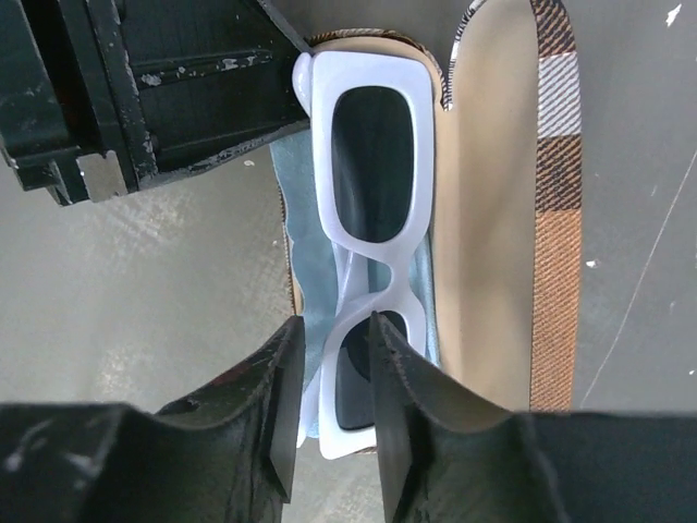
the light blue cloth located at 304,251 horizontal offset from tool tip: 1.2 cm left
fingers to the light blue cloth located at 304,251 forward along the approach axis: 2.0 cm
